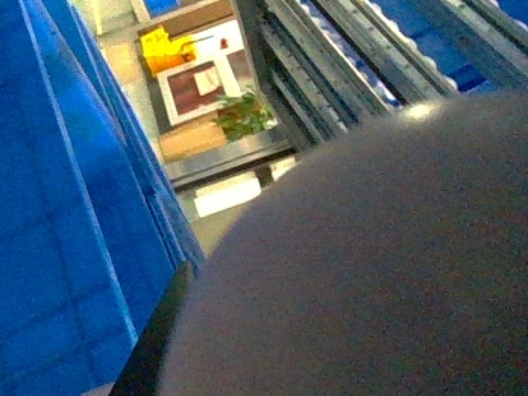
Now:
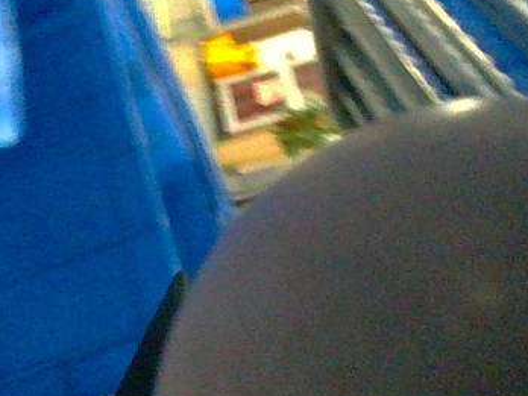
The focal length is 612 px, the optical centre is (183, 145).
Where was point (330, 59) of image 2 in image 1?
[256, 41]
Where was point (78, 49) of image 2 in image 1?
out of view
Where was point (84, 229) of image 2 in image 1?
[9, 213]
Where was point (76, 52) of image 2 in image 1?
out of view
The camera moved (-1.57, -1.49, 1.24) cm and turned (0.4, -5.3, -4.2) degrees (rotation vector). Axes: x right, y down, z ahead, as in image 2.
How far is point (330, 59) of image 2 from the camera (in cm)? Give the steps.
In image 1: (256, 41)
Lens distortion: small
Corrected for the turn = (256, 41) rotated by (-0.4, 5.3, 4.2) degrees = (321, 52)
Shift in x = 321 − 330 = -9 px, too small to triangulate
Depth by eye ≈ 109.3 cm
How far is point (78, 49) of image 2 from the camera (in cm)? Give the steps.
In image 1: out of view, so can't triangulate
Depth by eye ≈ 52.4 cm
